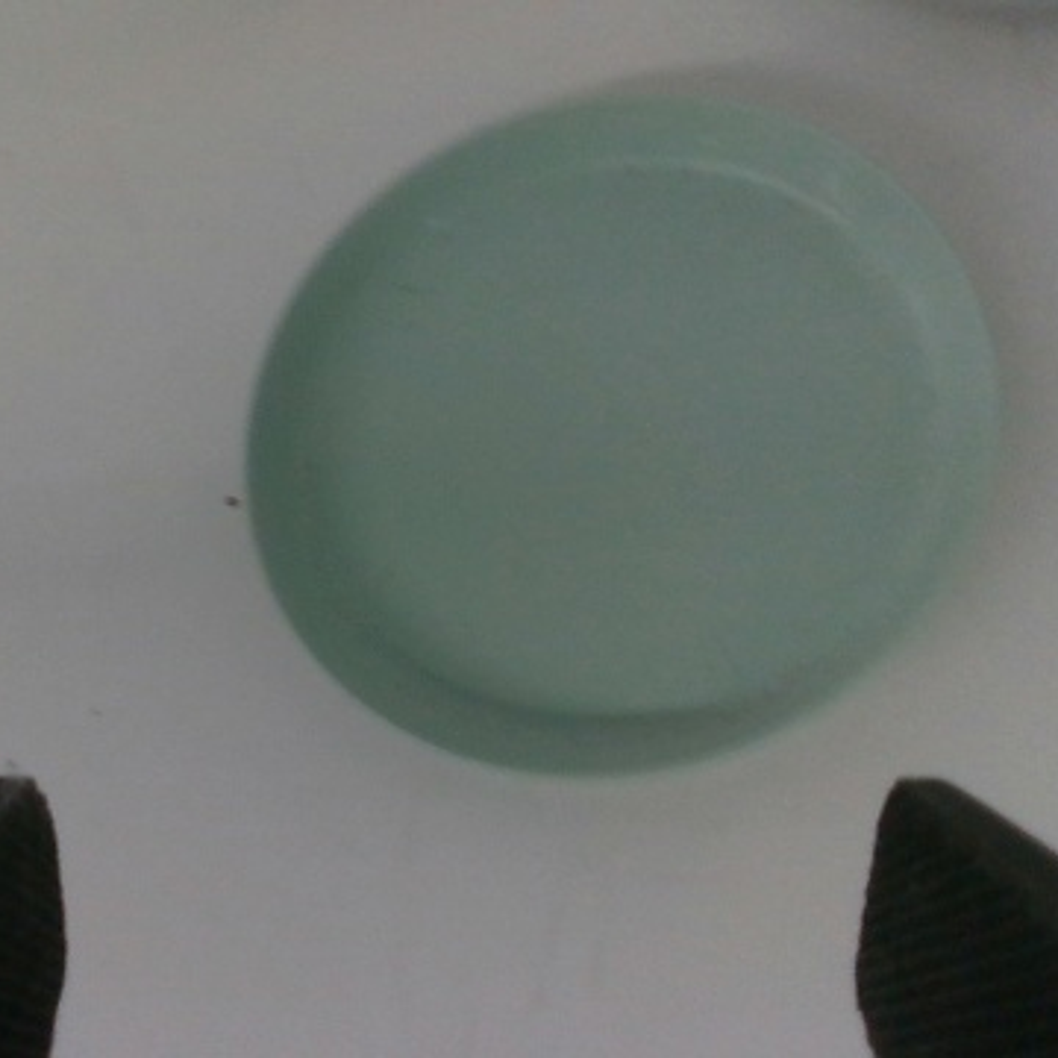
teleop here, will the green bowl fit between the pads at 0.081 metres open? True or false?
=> false
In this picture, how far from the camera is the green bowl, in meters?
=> 0.350
